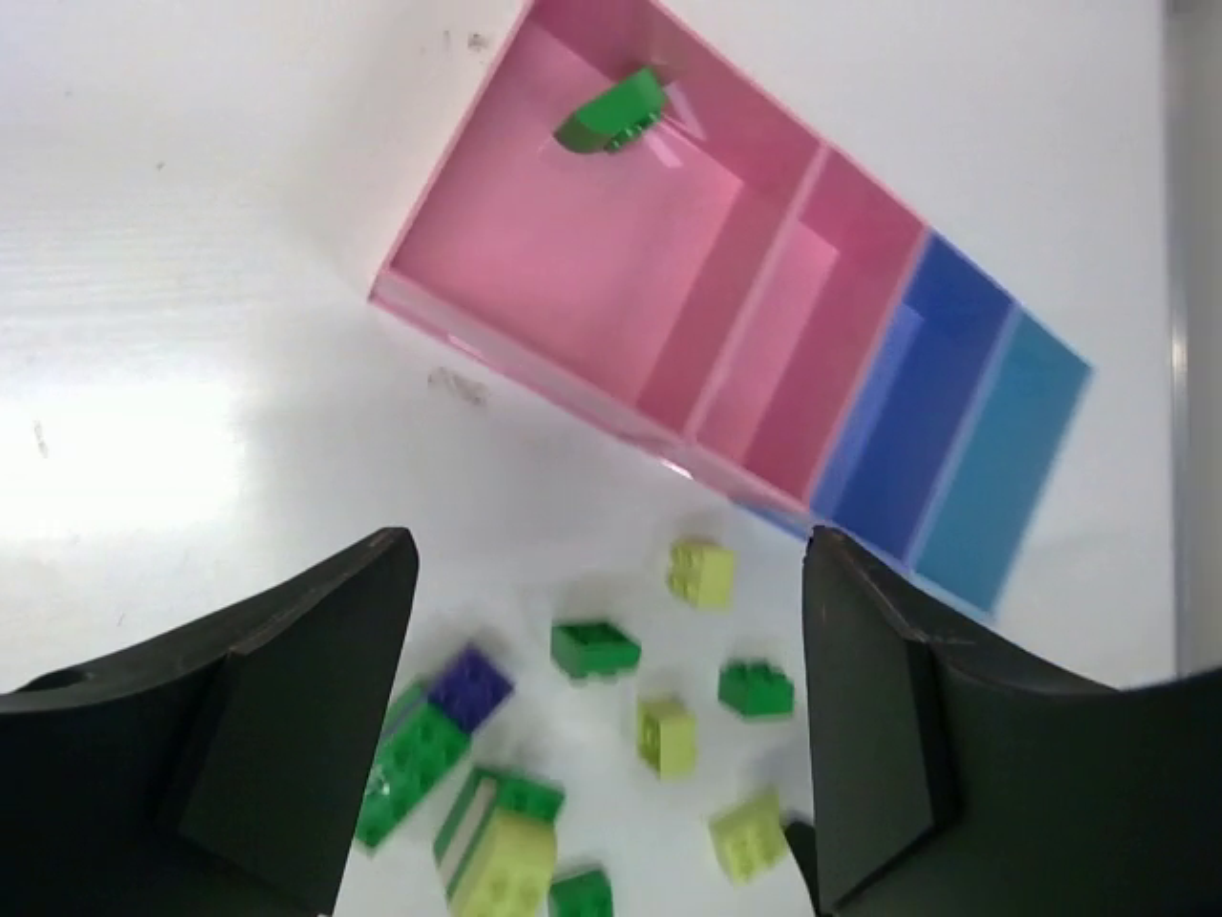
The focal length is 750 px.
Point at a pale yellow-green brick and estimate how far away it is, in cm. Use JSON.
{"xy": [749, 839], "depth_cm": 43.0}
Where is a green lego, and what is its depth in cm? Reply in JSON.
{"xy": [587, 648], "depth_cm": 35.8}
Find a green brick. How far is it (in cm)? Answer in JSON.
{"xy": [753, 686], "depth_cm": 41.0}
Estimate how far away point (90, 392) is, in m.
0.311
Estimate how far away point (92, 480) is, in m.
0.313
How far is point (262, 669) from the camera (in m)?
0.087
